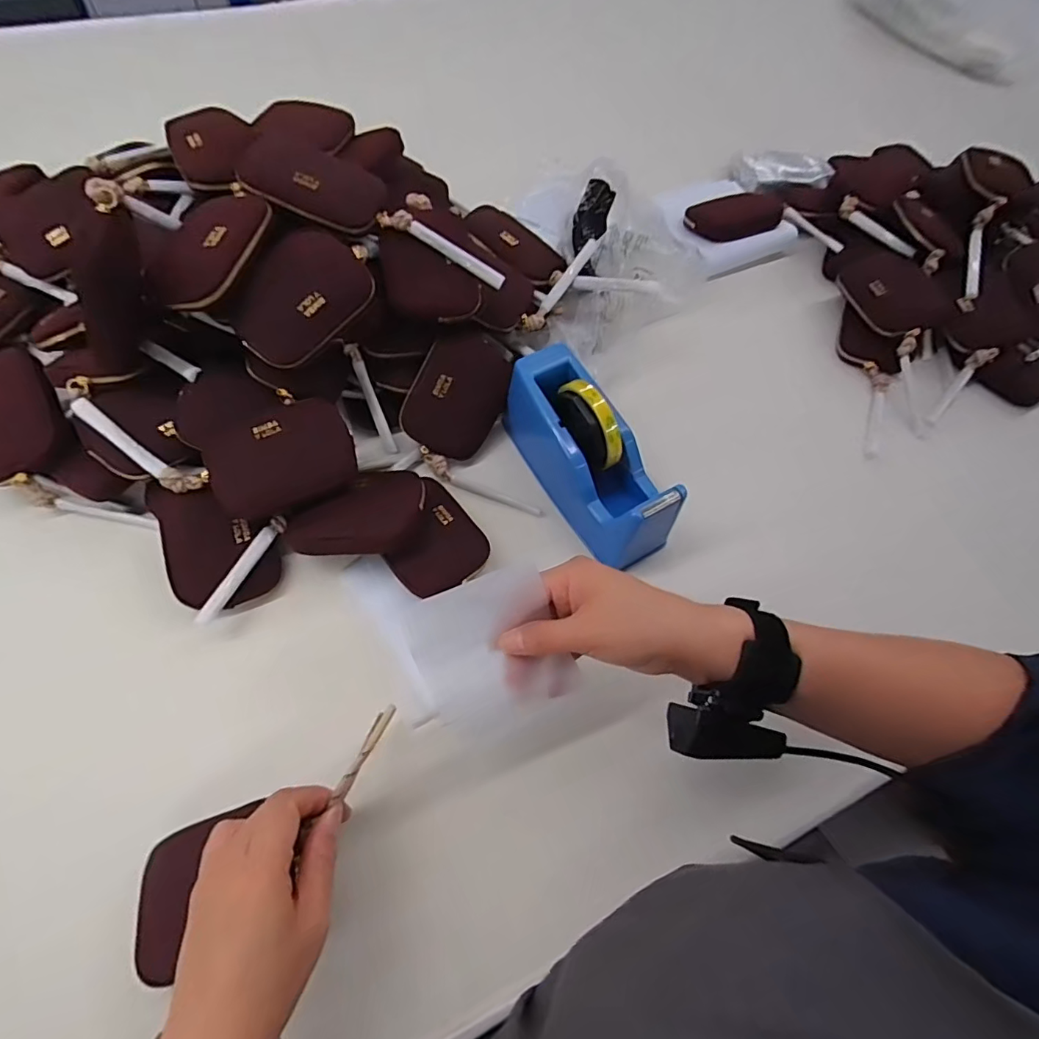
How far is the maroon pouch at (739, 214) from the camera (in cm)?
68.5
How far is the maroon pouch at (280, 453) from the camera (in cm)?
44.2
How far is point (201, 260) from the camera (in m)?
0.405
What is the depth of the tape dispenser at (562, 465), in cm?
48.2
